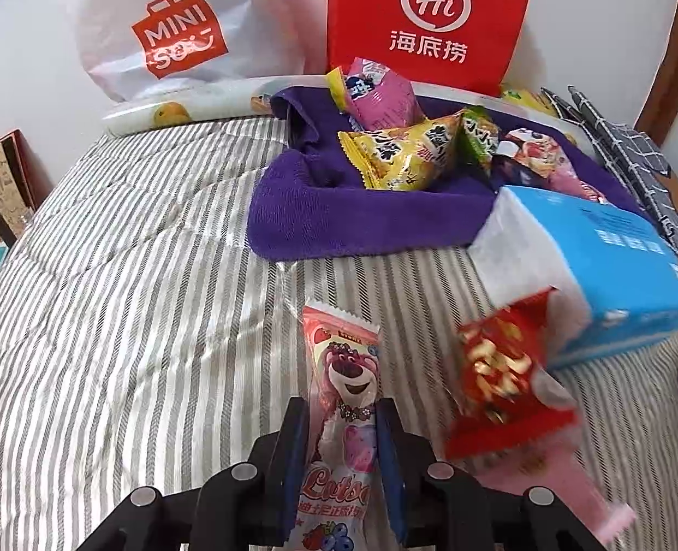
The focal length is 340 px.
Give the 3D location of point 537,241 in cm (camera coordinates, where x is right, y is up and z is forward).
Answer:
(9.0, 1.8, 13.4)

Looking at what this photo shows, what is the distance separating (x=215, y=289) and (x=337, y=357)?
0.08 m

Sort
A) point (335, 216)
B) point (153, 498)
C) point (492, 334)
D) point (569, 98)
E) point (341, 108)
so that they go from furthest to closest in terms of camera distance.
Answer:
point (569, 98) > point (341, 108) > point (335, 216) > point (492, 334) > point (153, 498)

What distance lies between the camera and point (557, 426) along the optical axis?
80 mm

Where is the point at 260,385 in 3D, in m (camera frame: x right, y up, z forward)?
(-0.033, -0.045, 0.132)

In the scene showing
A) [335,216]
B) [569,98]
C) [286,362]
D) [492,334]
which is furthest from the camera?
[569,98]

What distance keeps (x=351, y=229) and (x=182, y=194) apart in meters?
0.14

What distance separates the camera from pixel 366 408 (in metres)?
0.11

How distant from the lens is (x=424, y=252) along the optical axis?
0.631ft

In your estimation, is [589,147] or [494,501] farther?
[589,147]

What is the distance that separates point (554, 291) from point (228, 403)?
0.475ft

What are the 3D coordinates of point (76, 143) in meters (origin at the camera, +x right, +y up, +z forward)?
(-0.472, 0.263, 0.439)

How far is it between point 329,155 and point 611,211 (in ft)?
0.68

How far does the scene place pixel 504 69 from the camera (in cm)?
34.1

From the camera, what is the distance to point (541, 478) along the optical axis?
87 mm

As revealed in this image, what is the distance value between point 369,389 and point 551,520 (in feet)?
0.27

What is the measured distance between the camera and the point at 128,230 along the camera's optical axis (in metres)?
0.20

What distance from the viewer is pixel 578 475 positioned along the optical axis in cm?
8.4

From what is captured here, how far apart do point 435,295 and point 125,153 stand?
32.0 cm

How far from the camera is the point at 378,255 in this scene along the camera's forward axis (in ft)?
0.62

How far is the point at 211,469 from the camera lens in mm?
104

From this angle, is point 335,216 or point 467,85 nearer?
point 335,216

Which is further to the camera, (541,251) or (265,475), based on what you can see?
(541,251)
